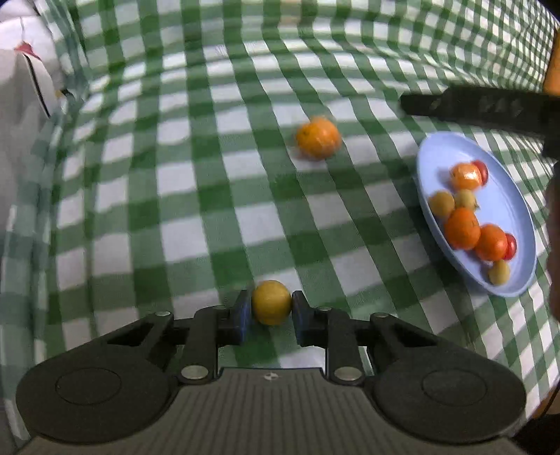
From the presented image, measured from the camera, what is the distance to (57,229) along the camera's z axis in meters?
0.175

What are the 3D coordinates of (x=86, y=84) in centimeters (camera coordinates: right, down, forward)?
(-25.4, -20.4, 24.2)

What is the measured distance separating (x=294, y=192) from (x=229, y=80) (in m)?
0.180

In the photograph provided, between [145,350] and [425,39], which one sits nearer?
[145,350]

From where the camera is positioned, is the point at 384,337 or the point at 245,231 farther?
the point at 245,231

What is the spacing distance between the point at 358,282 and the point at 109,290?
0.187 m

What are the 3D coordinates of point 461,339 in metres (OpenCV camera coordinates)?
(0.162, 0.091, 0.166)

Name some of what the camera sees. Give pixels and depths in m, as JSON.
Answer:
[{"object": "pale blue round plastic plate", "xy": [438, 154], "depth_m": 0.244}, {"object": "small round yellow fruit", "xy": [271, 303], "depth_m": 0.136}, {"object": "green-and-white checked tablecloth", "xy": [196, 182], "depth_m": 0.209}, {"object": "round orange mandarin", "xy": [319, 137], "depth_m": 0.214}]

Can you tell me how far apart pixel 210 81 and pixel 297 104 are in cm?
11.3

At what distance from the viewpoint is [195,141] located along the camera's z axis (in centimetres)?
22.7

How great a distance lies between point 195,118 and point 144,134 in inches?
2.20

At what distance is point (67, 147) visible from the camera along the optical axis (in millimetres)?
218

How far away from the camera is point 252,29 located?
31.3 cm

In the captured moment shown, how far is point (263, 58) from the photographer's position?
0.986ft

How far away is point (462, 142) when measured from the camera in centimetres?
24.5

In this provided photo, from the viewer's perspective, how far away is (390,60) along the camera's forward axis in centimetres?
33.2

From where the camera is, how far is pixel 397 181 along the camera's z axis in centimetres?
23.7

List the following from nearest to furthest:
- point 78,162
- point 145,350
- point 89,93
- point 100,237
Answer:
point 145,350, point 100,237, point 78,162, point 89,93
